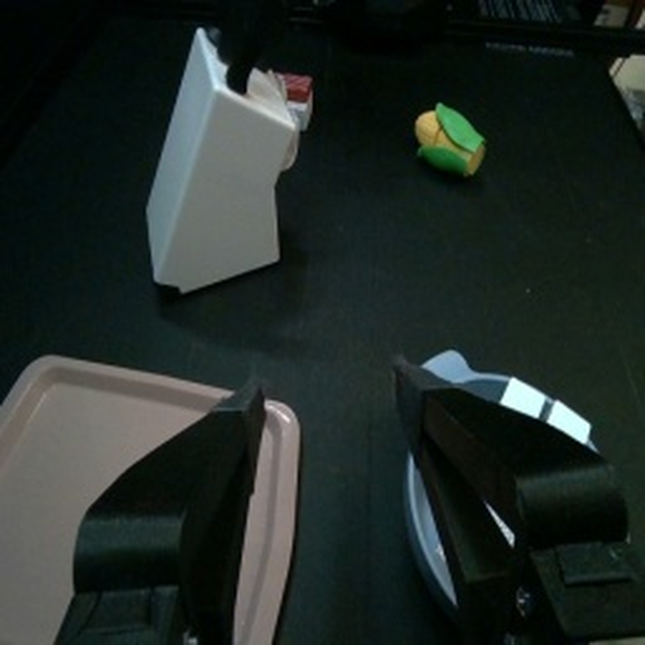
**Question:** Of the two, pixel (338,190) and the pink slab @ (76,442), which is closest to the camera?
**Answer:** pink slab @ (76,442)

**Question:** Of the two, pixel (351,507) and pixel (553,197), which is closest to the camera?
**Answer:** pixel (351,507)

**Question:** Of the two, pixel (406,585) and pixel (588,76), which is closest to the camera?
**Answer:** pixel (406,585)

**Question:** Of the two, pixel (369,545) and pixel (177,132), which is closest to the camera?
**Answer:** pixel (369,545)

